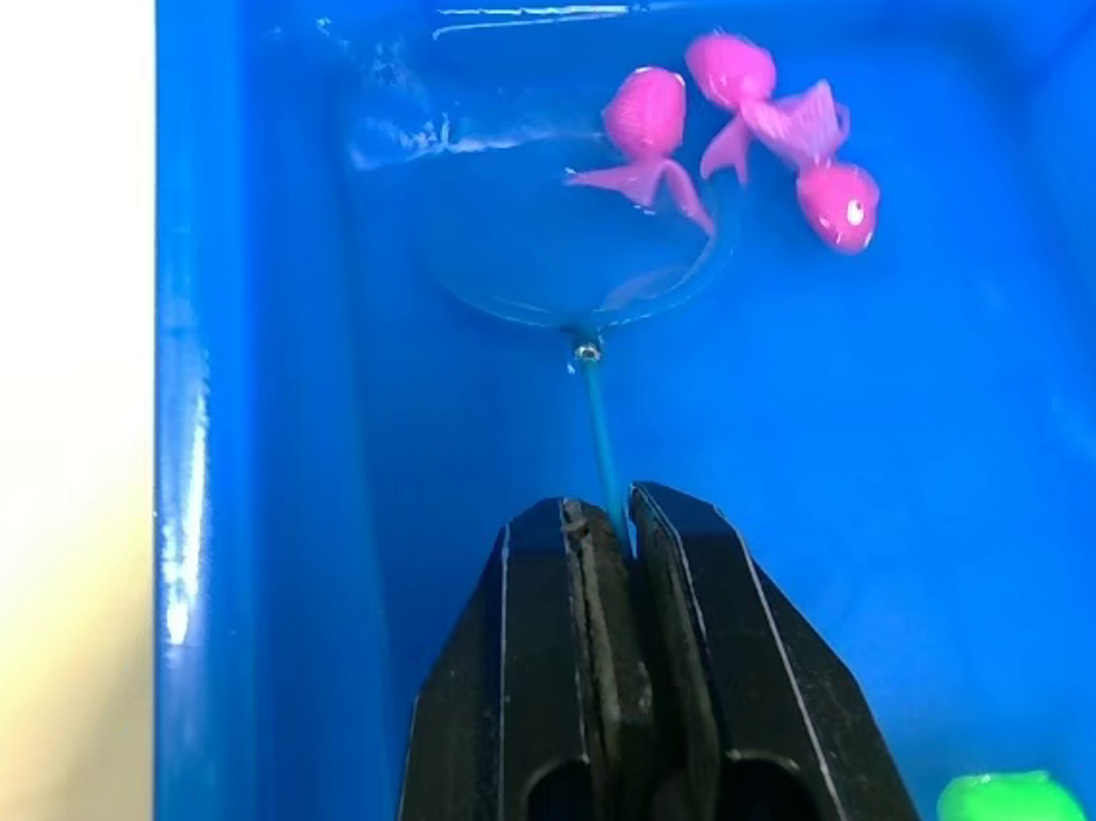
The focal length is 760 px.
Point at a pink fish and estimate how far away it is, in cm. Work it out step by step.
Location: (643, 120)
Edge pixels: (641, 205), (683, 87)
Size in the image = sqrt((683 - 641)**2 + (205 - 87)**2) = 125 px
Actual size ~ 2.8 cm
Depth = focal length * actual size / size in the image = 760 * 2.8 / 125 = 17.0 cm
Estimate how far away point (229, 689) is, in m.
0.07
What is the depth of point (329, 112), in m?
0.16
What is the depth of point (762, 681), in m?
0.06
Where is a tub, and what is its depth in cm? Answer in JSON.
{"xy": [929, 422], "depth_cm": 15.8}
